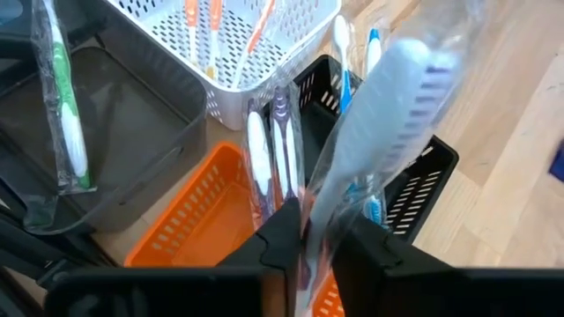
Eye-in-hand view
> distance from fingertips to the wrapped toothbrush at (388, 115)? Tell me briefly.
57 mm away.
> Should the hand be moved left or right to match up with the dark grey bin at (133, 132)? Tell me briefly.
I'd say left.
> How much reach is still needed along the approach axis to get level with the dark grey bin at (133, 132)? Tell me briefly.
168 mm forward.
